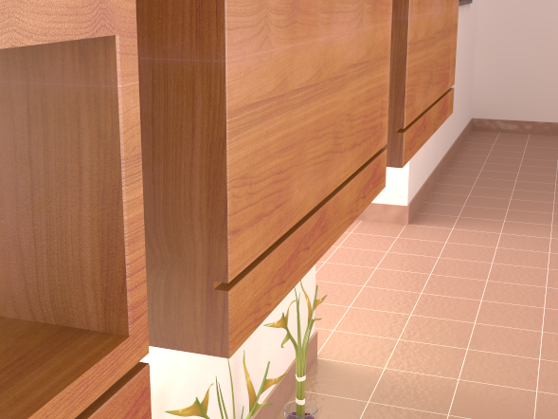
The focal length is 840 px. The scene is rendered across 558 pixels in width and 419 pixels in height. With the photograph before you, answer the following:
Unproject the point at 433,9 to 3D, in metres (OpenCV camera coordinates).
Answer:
(0.41, -0.53, 2.23)

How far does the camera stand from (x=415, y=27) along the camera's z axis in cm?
200

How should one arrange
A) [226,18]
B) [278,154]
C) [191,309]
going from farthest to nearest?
[278,154], [191,309], [226,18]

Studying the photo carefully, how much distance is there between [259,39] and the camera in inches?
39.2

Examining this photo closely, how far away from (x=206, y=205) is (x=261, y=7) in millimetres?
246

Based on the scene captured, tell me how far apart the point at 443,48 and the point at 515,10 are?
4.65 metres

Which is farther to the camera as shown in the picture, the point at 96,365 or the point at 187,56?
the point at 187,56

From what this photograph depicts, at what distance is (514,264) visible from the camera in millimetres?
3768

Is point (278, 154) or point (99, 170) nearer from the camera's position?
point (99, 170)

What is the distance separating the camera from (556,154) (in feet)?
20.0

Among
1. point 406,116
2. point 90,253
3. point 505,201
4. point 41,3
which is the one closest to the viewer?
point 41,3

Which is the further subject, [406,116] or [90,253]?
[406,116]

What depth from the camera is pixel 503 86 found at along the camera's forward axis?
6952 mm

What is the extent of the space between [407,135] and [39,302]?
139 cm

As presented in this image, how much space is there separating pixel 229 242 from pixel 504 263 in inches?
119

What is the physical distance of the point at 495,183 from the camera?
17.3 feet

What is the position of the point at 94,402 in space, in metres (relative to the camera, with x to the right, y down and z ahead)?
(-0.16, 0.17, 0.72)

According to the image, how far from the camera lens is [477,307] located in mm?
3280

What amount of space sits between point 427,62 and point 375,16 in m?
0.67

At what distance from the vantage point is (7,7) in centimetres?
54

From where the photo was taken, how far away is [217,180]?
3.10 ft

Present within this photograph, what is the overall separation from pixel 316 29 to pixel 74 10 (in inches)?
25.5

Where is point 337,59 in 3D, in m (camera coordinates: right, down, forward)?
(0.09, -0.24, 1.35)
